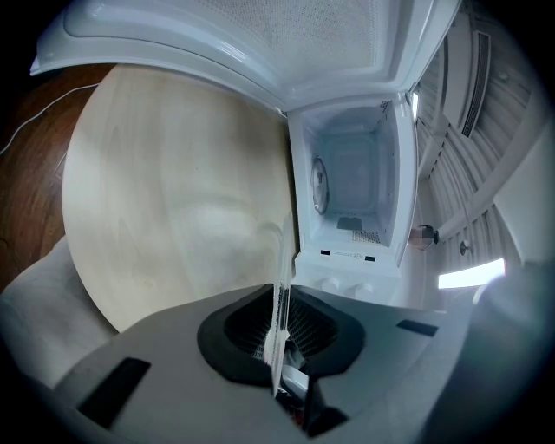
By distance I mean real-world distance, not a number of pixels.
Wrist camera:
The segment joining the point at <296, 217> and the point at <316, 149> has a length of 21.2 centimeters.
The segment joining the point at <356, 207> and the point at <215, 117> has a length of 51.5 centimeters.
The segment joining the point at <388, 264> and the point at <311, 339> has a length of 26.3 centimeters.
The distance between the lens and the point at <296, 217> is 34.2 centimeters.
